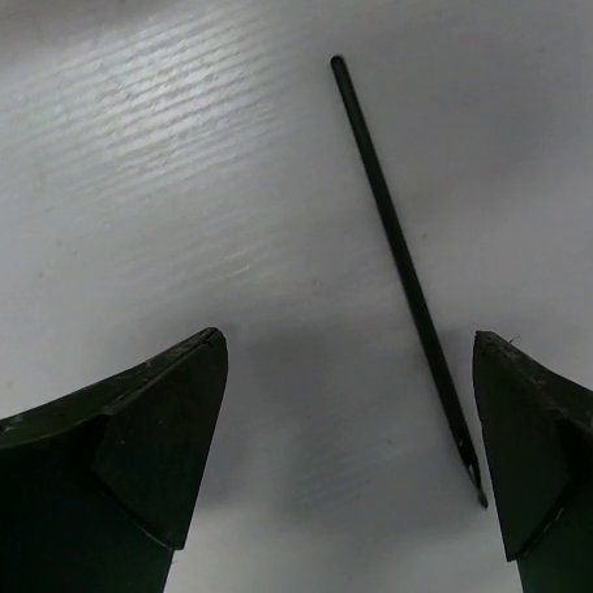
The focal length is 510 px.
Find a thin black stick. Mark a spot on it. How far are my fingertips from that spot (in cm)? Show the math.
Where the fingertips would meet: pixel (347, 342), depth ≈ 14.9 cm
Thin black stick: pixel (402, 262), depth ≈ 16.4 cm
Forward = object depth − fingertip depth = 16.4 − 14.9 = 1.5 cm
Right of the fingertips ≈ 1.7 cm
Down from the fingertips ≈ -2.4 cm
Straight-line distance = √(forward² + right² + down²) = √(1.5² + 1.7² + (-2.4)²) = 3.3 cm
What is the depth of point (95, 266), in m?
0.153
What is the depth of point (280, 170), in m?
0.155
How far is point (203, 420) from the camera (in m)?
0.128
